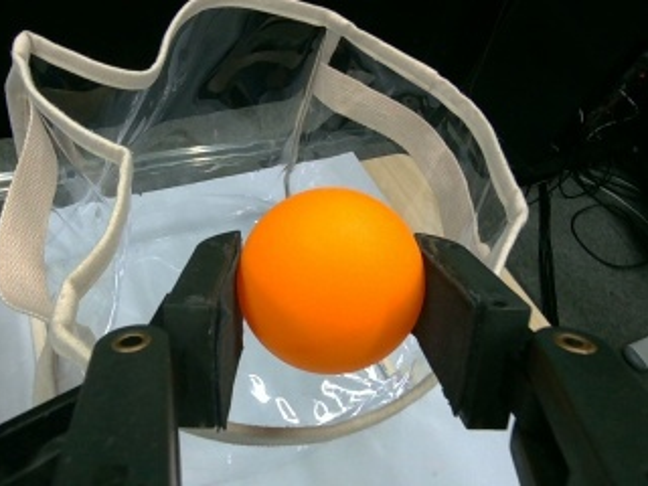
<question>What's the range from the camera to pixel (207,167)? (in m) Roughly is fine.</question>
<answer>I'd say 0.41 metres.</answer>
<question>distance camera pixel (642,320)
(in m) Roughly is fine.</question>
<answer>1.36 metres, roughly.</answer>
<question>For the log: distance between pixel (69,181) and pixel (642,320)? (in m) Roughly is fine.</question>
<answer>Around 1.57 metres, point to point.</answer>
<question>Estimate depth: pixel (124,102). (in m) Roughly is fine.</question>
<answer>That's 0.24 metres.</answer>
<question>Depth estimate for pixel (626,114), please. (in m) Roughly is fine.</question>
<answer>1.64 metres, roughly.</answer>
<question>What's the range from the camera to pixel (116,428)? (in m) Roughly is fine.</question>
<answer>Depth: 0.05 metres.</answer>
<question>For pixel (527,88) and pixel (69,181), whose distance to the camera is larger?</question>
<answer>Pixel (527,88) lies farther out.</answer>
<question>dist pixel (626,114) to pixel (116,428)? (in m) Roughly is fine.</question>
<answer>Somewhere around 1.99 metres.</answer>
